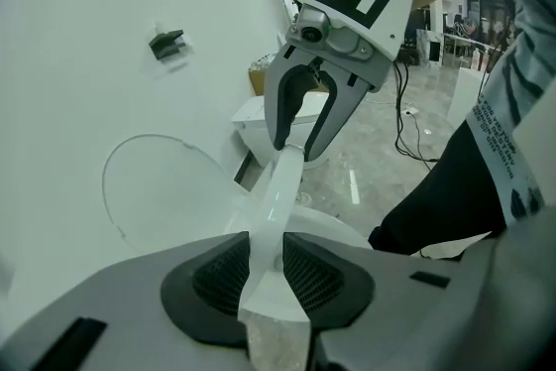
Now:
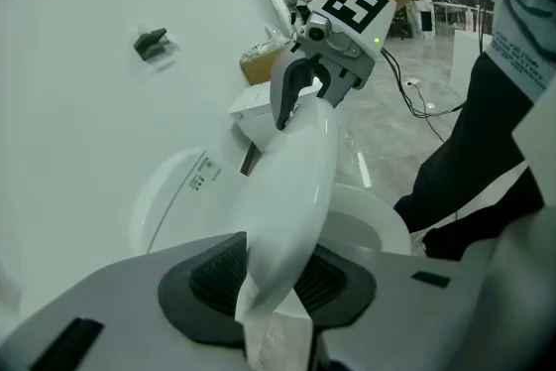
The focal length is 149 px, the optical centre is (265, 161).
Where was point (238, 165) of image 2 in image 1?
[233, 172]
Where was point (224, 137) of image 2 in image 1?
[224, 143]
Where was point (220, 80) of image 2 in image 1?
[227, 87]
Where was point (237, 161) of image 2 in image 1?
[233, 168]
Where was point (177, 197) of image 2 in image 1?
[178, 202]
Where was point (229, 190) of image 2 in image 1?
[225, 200]
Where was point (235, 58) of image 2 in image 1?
[244, 65]
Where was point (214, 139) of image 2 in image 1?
[215, 144]
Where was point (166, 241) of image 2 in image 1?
[165, 240]
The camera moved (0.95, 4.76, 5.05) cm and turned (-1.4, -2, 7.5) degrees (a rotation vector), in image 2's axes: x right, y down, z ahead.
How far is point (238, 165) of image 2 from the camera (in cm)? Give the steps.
Match in image 1: (233, 172)
Lens distortion: small
Corrected for the turn = (233, 172) rotated by (1.4, 2, -7.5) degrees = (240, 172)
Disparity in y = 172 - 165 = 7 px, too small to triangulate
Depth ≈ 112.6 cm
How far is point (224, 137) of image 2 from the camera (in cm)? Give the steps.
Match in image 1: (224, 143)
Lens distortion: small
Corrected for the turn = (224, 143) rotated by (1.4, 2, -7.5) degrees = (227, 145)
Disparity in y = 145 - 137 = 8 px, too small to triangulate
Depth ≈ 101.8 cm
